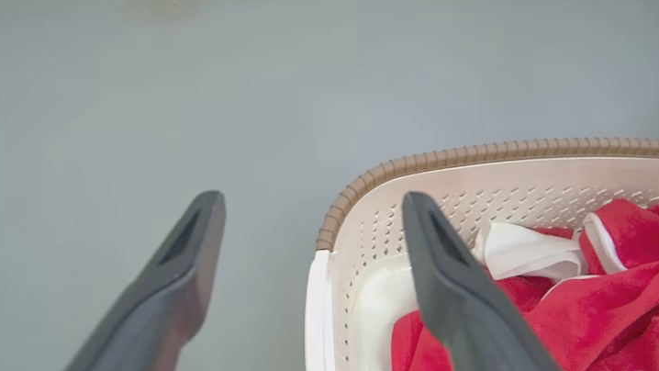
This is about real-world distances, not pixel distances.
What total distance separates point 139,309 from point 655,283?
0.958 ft

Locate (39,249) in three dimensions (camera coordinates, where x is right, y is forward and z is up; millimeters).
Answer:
(-264, 384, -58)

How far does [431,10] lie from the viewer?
50.0 centimetres

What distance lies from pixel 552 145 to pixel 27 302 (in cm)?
42.3

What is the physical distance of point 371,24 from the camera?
492 millimetres

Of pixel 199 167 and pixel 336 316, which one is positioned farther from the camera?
pixel 199 167

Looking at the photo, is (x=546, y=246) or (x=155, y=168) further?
(x=155, y=168)

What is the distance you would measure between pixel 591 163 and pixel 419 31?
0.260 meters

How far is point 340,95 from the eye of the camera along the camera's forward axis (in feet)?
1.487

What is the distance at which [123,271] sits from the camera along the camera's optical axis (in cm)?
37.8

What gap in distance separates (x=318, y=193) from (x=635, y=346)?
252mm

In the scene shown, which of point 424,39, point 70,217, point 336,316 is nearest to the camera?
point 336,316

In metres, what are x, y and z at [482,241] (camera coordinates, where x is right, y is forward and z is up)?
(0.117, 0.354, -0.043)

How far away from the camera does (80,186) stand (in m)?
0.409

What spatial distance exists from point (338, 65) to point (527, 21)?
0.213 meters

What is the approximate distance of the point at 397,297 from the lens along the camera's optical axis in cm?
35.9

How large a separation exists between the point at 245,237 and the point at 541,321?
0.235 m

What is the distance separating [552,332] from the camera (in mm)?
280

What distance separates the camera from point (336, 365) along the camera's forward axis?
0.223m

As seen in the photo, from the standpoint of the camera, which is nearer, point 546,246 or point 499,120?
point 546,246

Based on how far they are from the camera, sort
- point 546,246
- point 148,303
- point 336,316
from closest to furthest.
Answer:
point 148,303
point 336,316
point 546,246

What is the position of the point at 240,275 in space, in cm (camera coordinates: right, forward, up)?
(-7.7, 37.8, -7.7)

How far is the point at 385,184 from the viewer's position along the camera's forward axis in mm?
270
